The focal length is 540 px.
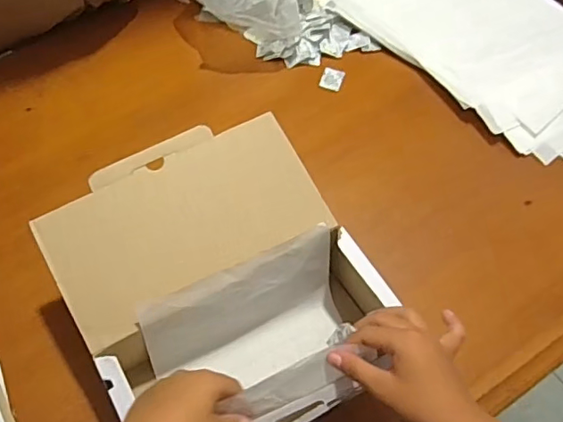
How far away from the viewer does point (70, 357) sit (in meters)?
0.580

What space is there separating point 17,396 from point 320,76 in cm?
57.1

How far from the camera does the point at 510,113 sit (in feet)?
2.519

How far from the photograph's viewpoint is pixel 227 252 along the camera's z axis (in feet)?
1.793

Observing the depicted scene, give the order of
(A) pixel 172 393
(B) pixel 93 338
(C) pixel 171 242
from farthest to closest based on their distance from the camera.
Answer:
1. (C) pixel 171 242
2. (B) pixel 93 338
3. (A) pixel 172 393

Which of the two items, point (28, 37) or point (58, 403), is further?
point (28, 37)

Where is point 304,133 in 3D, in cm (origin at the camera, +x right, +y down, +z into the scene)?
(2.9, -10.4, 74.4)

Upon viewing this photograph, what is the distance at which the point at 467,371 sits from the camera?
60.9cm

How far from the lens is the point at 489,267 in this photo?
26.59 inches

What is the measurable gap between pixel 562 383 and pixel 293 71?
40.65 inches

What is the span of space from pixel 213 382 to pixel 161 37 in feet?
1.870

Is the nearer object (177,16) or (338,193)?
(338,193)

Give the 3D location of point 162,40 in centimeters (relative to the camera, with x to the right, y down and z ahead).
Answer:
(-18.0, -25.6, 81.5)

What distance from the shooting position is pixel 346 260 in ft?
1.787

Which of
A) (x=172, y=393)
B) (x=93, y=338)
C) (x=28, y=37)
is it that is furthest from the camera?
(x=28, y=37)

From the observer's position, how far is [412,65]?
80.3cm

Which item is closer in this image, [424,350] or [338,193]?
[424,350]

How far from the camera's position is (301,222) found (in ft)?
1.844

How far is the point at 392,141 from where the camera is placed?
0.732 metres

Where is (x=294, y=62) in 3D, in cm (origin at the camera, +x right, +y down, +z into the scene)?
(1.7, -21.4, 80.2)

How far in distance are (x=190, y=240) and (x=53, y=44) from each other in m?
0.468

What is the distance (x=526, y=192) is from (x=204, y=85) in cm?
44.9

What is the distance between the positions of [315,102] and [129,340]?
1.404 feet
